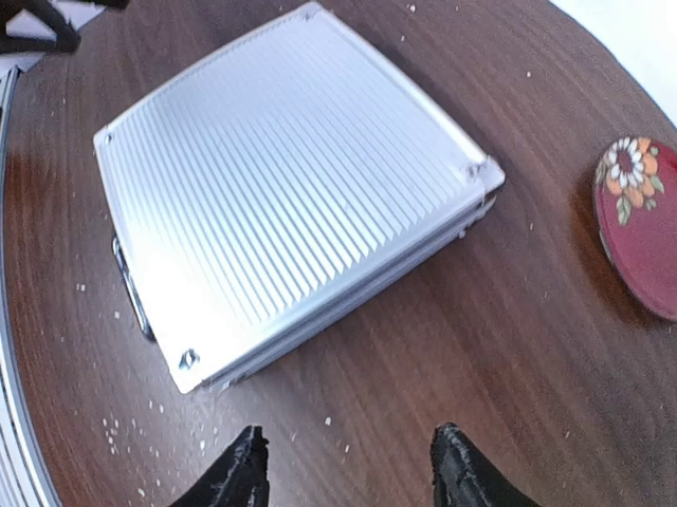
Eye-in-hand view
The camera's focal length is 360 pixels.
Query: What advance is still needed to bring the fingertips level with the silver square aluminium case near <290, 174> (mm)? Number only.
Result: 125
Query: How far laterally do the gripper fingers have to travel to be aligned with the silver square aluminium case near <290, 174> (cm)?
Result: left: 3.0
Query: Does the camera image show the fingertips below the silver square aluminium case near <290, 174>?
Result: yes
